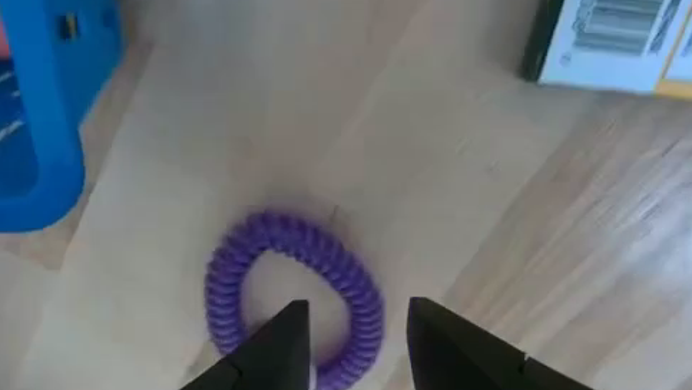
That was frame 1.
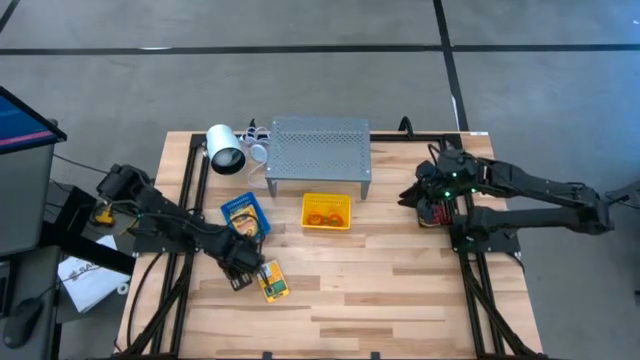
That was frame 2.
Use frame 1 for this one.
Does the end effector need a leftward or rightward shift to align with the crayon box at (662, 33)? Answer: right
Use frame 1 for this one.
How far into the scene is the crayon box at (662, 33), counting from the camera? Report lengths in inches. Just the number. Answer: 3.4
